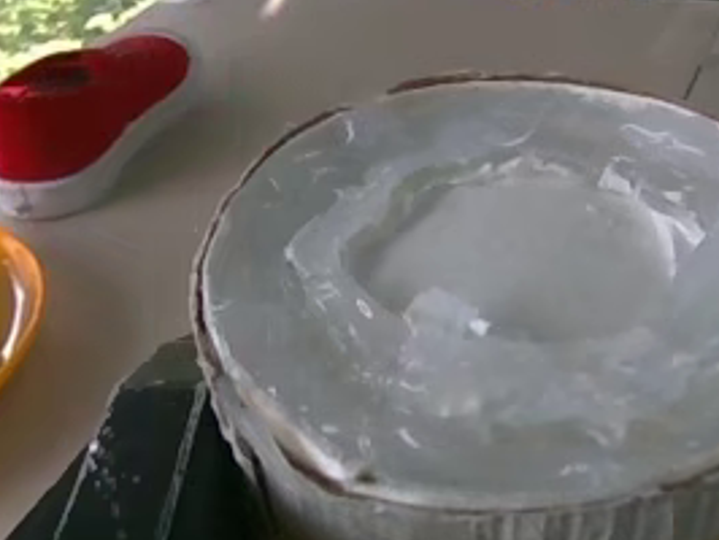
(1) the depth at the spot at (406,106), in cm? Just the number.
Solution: 9.4
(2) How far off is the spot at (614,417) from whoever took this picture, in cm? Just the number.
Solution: 6.4
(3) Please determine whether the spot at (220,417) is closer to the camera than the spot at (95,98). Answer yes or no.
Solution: Yes
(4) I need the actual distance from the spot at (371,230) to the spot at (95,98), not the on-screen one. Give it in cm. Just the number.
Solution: 49.8
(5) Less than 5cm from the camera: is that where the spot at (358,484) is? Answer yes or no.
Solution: No
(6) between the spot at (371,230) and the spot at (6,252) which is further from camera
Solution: spot at (6,252)
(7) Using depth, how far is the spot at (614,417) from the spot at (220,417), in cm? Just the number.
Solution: 2.7
